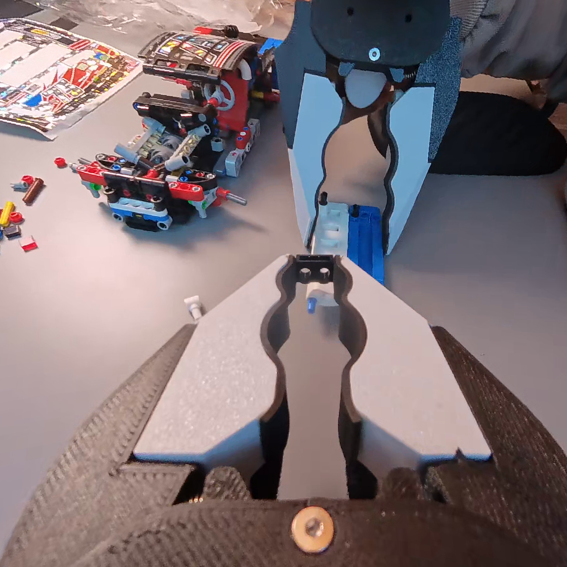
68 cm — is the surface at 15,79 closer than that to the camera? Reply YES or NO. YES
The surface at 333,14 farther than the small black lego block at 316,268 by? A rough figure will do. The camera's distance to the surface at 333,14 is greater than its distance to the small black lego block at 316,268 by 4 cm.
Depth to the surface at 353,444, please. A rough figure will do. The surface at 353,444 has a depth from the camera of 7 cm.
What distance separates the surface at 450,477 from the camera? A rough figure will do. The surface at 450,477 sits 6 cm from the camera.
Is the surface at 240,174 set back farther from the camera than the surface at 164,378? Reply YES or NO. YES
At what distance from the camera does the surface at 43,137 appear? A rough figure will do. The image puts the surface at 43,137 at a depth of 32 cm.
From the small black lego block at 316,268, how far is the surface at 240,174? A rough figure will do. A straight line from the small black lego block at 316,268 to the surface at 240,174 would be 18 cm long.
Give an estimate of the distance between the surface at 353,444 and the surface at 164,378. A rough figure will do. The distance separating the surface at 353,444 and the surface at 164,378 is roughly 5 cm.
